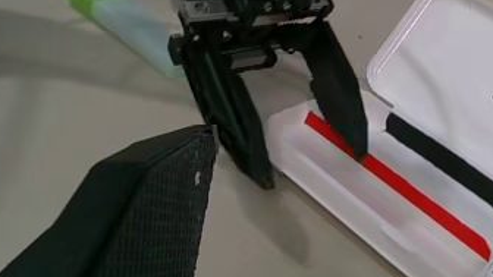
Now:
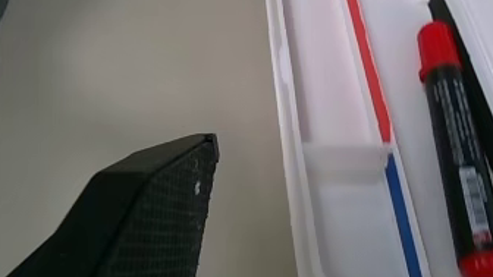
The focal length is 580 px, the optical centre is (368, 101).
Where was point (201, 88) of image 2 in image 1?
out of view
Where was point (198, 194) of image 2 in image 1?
on the gripper
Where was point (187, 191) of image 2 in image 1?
on the gripper
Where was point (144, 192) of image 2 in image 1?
on the gripper
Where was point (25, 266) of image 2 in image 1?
on the gripper
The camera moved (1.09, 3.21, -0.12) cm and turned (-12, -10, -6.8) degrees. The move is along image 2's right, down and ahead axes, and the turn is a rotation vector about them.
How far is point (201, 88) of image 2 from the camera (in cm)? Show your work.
Match in image 1: out of view, so can't triangulate
Depth by eye ≈ 24.5 cm
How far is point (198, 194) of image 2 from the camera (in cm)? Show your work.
Match in image 1: it moves with the camera, so can't triangulate
Depth by eye ≈ 9.3 cm
